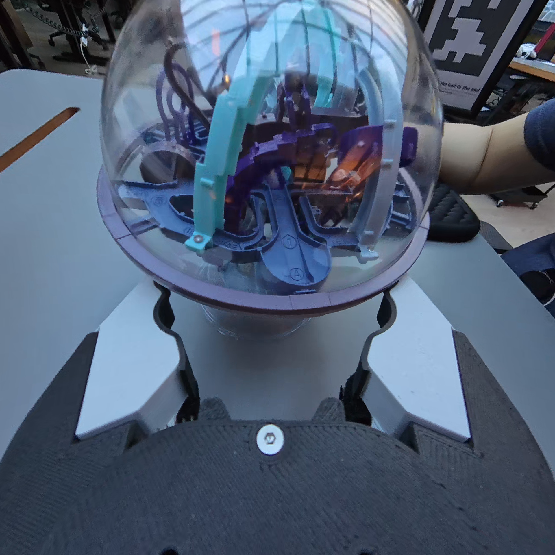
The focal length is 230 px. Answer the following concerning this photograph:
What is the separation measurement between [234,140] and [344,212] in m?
0.045

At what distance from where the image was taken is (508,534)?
41mm

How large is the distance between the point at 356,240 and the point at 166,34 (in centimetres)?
9.5

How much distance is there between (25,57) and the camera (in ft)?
6.896

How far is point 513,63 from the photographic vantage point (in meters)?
1.704

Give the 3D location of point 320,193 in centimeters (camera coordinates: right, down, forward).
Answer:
(1.5, -3.0, 8.4)

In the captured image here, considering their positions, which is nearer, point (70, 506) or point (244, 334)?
point (70, 506)

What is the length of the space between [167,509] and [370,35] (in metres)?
0.140

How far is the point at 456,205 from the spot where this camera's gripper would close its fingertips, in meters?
0.296

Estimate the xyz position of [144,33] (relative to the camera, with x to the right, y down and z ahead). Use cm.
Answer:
(-4.5, -8.3, 7.9)

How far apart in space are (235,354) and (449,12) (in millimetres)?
937

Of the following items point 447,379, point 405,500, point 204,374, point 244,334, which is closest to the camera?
point 405,500

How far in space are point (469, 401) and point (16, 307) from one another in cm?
26.7

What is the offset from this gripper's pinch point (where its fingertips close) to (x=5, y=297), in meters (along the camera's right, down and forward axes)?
(-0.204, 0.029, 0.023)

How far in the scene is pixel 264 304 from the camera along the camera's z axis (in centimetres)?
8.4

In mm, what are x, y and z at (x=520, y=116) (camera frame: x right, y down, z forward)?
(311, -206, 298)

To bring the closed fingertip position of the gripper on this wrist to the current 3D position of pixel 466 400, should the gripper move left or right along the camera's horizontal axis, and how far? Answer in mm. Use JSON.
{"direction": "right", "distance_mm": 50}

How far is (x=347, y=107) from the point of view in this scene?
3.09 inches

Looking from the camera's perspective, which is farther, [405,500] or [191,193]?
[191,193]

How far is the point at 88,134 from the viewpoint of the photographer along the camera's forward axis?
13.24 inches

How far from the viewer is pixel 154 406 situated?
0.204ft

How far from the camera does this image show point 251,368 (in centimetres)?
16.8

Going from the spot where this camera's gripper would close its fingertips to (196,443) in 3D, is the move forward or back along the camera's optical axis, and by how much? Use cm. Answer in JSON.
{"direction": "back", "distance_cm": 10.3}

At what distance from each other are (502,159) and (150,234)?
42.1 cm

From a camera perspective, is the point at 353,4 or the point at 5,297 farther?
the point at 5,297

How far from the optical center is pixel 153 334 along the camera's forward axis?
81mm

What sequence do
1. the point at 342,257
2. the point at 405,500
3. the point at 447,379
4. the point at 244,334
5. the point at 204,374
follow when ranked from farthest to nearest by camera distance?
the point at 244,334 > the point at 204,374 > the point at 342,257 > the point at 447,379 > the point at 405,500
